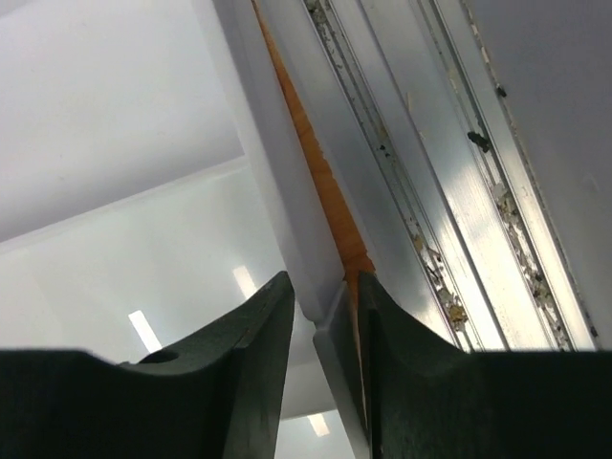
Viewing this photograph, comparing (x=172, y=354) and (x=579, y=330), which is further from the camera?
(x=579, y=330)

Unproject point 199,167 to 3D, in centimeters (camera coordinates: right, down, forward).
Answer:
(-3.9, -2.3, 15.5)

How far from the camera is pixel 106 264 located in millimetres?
173

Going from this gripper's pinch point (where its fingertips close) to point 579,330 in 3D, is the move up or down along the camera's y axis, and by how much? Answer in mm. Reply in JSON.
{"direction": "down", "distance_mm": 24}

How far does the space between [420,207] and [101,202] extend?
0.125 m

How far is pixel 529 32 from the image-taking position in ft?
0.479

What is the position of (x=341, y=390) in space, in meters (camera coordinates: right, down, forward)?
(0.010, 0.046, 0.117)

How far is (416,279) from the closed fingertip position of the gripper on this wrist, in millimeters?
42

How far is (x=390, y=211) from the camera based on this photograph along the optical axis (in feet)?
0.534

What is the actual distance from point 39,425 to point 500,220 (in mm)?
165

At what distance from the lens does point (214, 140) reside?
15.1 cm

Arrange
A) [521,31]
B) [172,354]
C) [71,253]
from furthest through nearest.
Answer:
[71,253] → [521,31] → [172,354]

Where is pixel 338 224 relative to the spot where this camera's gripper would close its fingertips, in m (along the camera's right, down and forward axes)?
(0.005, -0.021, 0.000)

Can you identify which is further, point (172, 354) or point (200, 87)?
point (200, 87)

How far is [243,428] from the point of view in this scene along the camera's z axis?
0.073 m

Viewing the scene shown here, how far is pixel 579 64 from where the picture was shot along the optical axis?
5.70 inches

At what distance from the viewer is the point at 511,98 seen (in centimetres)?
15.4

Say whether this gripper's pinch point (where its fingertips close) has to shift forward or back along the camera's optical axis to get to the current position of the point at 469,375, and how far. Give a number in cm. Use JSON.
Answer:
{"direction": "back", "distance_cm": 11.7}

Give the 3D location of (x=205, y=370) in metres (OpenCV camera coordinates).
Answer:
(-0.015, 0.021, 0.063)

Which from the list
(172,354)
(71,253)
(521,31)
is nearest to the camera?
(172,354)

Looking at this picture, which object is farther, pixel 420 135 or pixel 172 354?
pixel 420 135

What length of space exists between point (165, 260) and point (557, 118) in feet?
0.534

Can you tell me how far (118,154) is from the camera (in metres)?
0.160

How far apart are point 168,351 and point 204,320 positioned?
0.091 m

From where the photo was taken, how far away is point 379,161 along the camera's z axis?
0.526ft

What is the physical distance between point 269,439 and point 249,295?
7.2 centimetres
